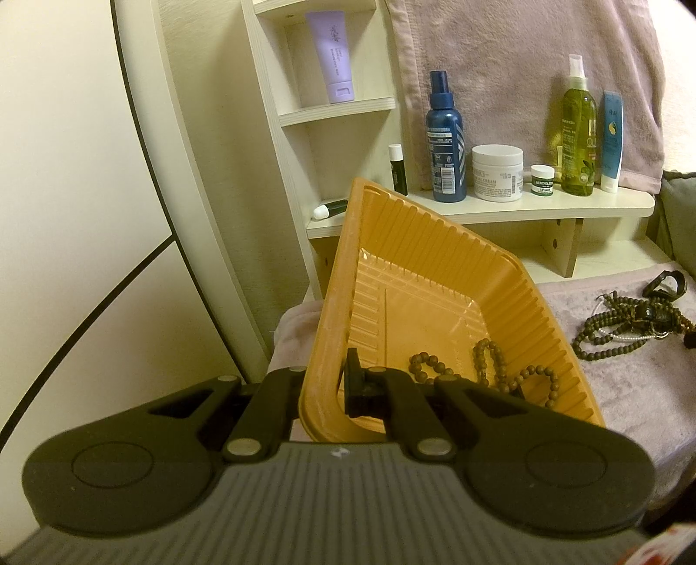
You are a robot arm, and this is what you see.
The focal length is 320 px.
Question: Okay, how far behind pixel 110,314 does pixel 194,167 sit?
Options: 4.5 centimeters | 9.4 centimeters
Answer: 9.4 centimeters

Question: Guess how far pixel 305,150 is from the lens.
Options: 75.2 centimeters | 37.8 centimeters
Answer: 37.8 centimeters

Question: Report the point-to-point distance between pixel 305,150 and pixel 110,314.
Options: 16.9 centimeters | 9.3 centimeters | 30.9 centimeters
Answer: 30.9 centimeters

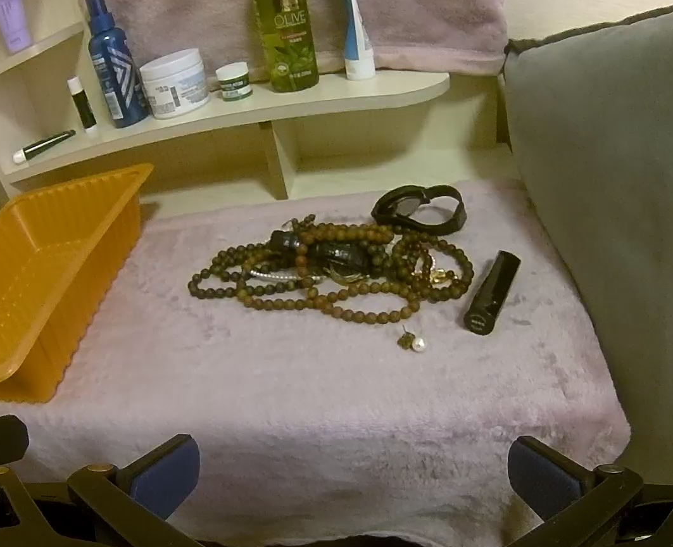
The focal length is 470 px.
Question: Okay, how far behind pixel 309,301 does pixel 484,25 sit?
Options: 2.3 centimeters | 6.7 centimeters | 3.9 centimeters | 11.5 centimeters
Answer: 6.7 centimeters

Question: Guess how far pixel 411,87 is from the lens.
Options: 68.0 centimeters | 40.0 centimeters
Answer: 40.0 centimeters

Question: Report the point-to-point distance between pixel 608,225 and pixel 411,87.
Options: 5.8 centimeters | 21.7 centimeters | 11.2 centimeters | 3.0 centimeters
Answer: 21.7 centimeters

